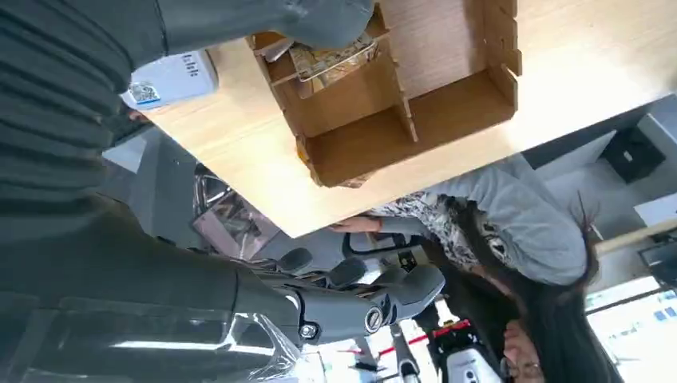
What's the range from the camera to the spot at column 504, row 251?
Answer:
The camera is 30.1 in from the spot at column 504, row 251.
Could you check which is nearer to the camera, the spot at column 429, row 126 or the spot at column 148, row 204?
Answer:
Should be the spot at column 429, row 126.
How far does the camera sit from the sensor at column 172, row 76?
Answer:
The depth is 11.9 in.
